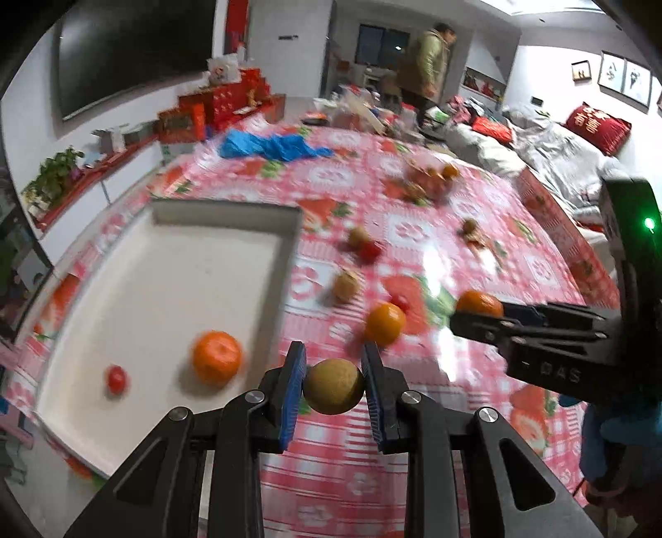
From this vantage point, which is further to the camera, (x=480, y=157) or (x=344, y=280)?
(x=480, y=157)

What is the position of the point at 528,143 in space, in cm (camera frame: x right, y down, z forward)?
(176.5, -126.8, 154.8)

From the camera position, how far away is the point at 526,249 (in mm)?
363

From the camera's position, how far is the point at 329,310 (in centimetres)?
23.1

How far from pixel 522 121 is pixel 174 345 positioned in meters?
3.052

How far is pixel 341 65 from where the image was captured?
158.53 inches

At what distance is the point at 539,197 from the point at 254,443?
0.754 metres

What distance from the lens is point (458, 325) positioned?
0.158m

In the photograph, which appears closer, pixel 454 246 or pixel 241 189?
pixel 454 246

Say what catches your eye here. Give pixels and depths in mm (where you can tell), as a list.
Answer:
- person (428,70)
- small red tomato (116,378)
- small yellow-brown round fruit (333,386): 99 mm
- white tray (166,290): 213 mm

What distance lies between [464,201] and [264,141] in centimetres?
42.0

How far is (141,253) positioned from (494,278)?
0.446 metres

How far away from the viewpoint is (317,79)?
11.143 feet

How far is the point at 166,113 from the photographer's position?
1216 millimetres

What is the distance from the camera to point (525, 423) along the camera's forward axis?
16.3 centimetres

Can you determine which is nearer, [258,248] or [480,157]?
[258,248]

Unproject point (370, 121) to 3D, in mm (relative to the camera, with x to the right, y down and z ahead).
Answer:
(123, -540, 722)

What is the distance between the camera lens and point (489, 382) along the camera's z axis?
0.195 metres
